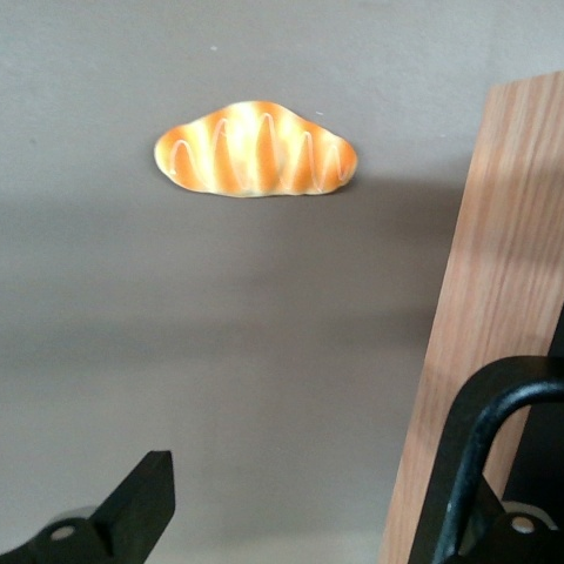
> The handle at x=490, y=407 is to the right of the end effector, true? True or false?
True.
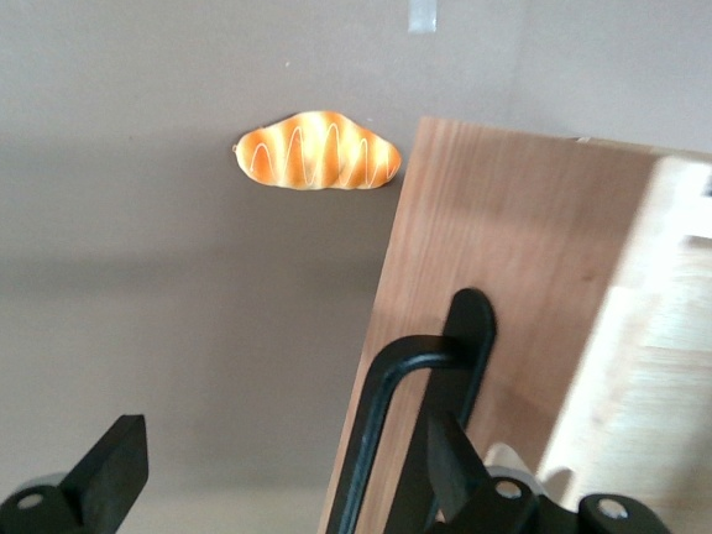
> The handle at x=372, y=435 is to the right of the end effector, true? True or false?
True.
